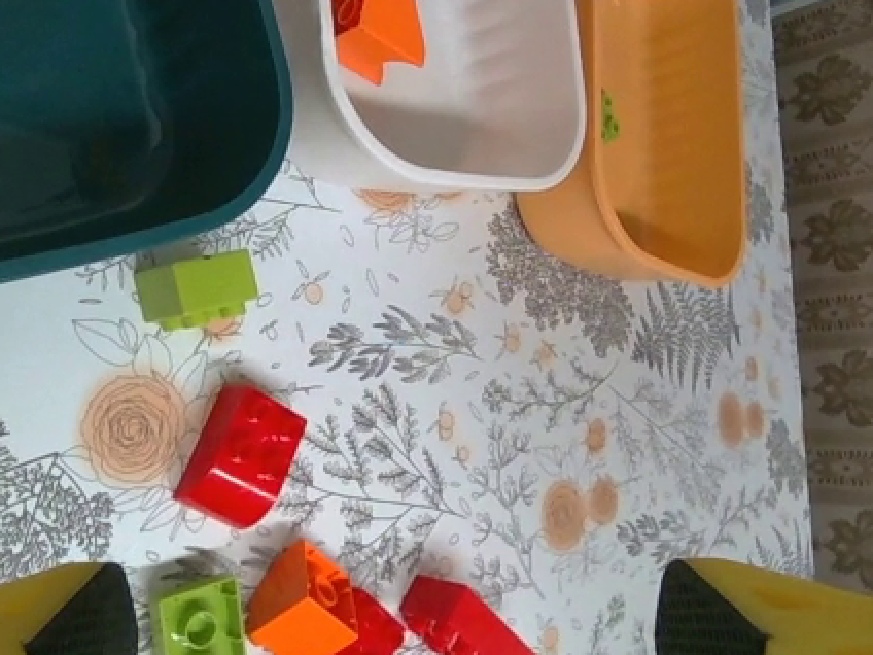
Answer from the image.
The small red plastic lego brick at (237, 468) gets reached by a sideways scan starting at the image centre if the scan goes which way, left or right?
left
Is the small red plastic lego brick at (237, 468) in the direction the gripper goes when it moves right in the camera image?
no
If your eyes travel up the frame, which of the small orange lego at (375, 9) or the small red plastic lego brick at (237, 468) is the final one they meet?
the small orange lego
